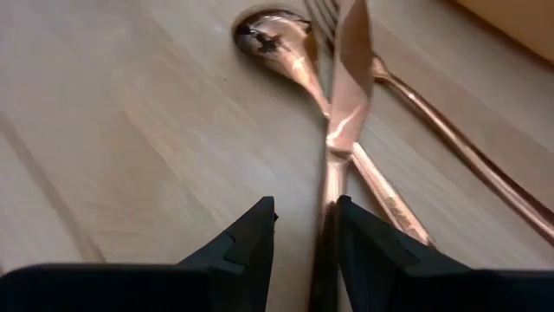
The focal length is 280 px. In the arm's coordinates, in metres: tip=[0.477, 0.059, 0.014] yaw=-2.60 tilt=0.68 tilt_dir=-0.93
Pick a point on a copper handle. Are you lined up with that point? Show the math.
Copper handle: pixel (329, 217)
Spot straight below the gripper: (304, 212)
Gap right in the image ≈ 0.011 m
Gap up in the image ≈ -0.003 m
Image right, in the arm's axes = (cos(yaw), sin(yaw)) = (cos(-2.60), sin(-2.60)) = (-0.857, -0.516)
Image up, in the arm's axes = (-sin(yaw), cos(yaw)) = (0.516, -0.857)
Move = gap right × image right + gap up × image up = 0.011 × (-0.857, -0.516) + (-0.003) × (0.516, -0.857) = (-0.011, -0.003) m
Target = tip + move = (0.477, 0.059) + (-0.011, -0.003) = (0.466, 0.056) m
Distance to move = √((-0.011)² + (-0.003)²) = 0.011 m
Lined up (within 0.02 m)? 0.011 < 0.02, so yes
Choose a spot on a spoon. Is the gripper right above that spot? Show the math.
Spoon: pixel (271, 36)
Spot straight below the gripper: (304, 212)
Gap right in the image ≈ -0.015 m
Gap up in the image ≈ 0.091 m
Image right, in the arm's axes = (cos(yaw), sin(yaw)) = (cos(-2.60), sin(-2.60)) = (-0.857, -0.516)
Image up, in the arm's axes = (-sin(yaw), cos(yaw)) = (0.516, -0.857)
Move = gap right × image right + gap up × image up = -0.015 × (-0.857, -0.516) + 0.091 × (0.516, -0.857) = (0.060, -0.070) m
Target = tip + move = (0.477, 0.059) + (0.060, -0.070) = (0.537, -0.011) m
Distance to move = √(0.060² + (-0.070)²) = 0.092 m
Lined up (within 0.02 m)? 0.092 ≥ 0.02, so no
